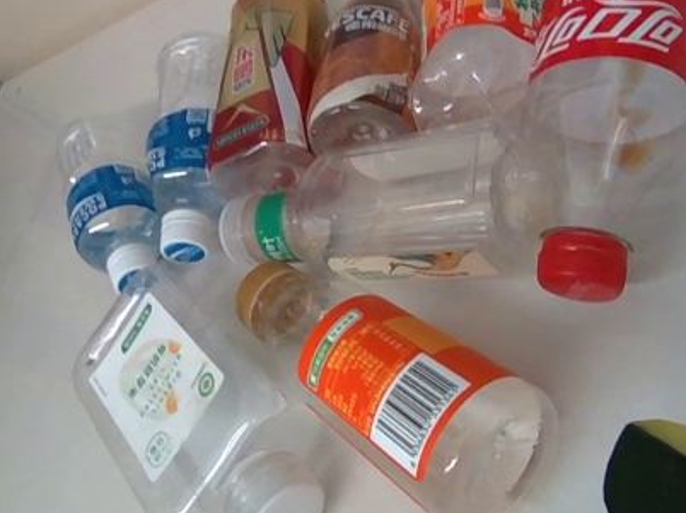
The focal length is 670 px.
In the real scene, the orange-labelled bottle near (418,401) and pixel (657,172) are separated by 14 centimeters, point to point.
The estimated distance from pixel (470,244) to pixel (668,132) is 8 centimeters.
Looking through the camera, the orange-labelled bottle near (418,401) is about 24 centimeters away.
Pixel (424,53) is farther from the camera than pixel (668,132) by 6 centimeters.
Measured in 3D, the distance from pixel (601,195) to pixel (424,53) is 12 centimeters.
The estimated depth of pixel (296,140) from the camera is 34 centimeters.
